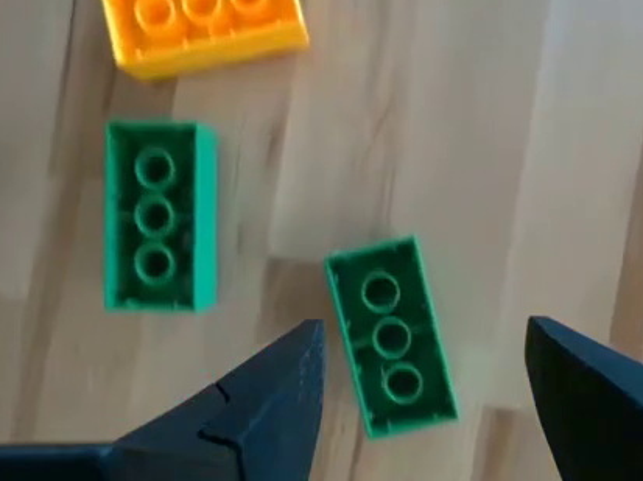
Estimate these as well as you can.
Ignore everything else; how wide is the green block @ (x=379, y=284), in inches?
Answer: That'd be about 1.3 in.
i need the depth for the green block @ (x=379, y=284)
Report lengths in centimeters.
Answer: 17.2 cm from the camera.
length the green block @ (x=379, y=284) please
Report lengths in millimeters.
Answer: close to 63 mm
